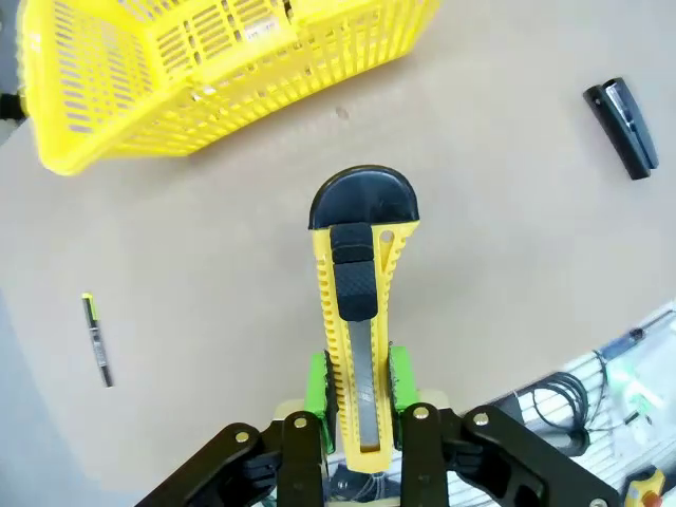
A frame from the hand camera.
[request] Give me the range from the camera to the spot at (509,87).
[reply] 35.9 centimetres.
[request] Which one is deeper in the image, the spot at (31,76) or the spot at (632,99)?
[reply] The spot at (632,99).
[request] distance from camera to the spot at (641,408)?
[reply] 45.6 centimetres.
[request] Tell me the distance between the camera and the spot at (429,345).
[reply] 39.6 centimetres.
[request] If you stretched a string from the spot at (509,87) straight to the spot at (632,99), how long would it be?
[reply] 15.6 centimetres.
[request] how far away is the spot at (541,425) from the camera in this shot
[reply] 53.1 centimetres.
